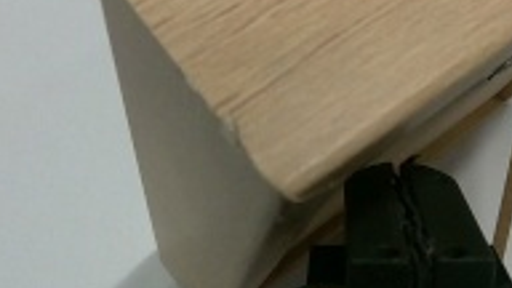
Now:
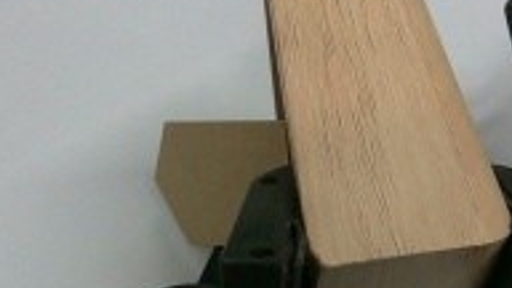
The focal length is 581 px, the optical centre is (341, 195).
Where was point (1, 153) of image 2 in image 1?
[51, 88]
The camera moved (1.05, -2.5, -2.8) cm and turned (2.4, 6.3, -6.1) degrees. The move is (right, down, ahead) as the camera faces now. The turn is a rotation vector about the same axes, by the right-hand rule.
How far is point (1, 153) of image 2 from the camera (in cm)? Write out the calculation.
Match in image 1: (51, 88)
Lens distortion: small
Without the rotation = (51, 88) rotated by (-2.4, -6.3, 6.1) degrees = (-18, 72)
Shift in y = 72 − 153 = -81 px
Pixels from centre = 72 − 195 = -123 px
Depth = (focal length × move down − pixels from centre × move ahead) / shift = (581 × (-2.5) − (-123) × (-2.8)) / (-81) = (-1452.5 − 344.4) / (-81) = -1796.9 / (-81) = 22.2 cm
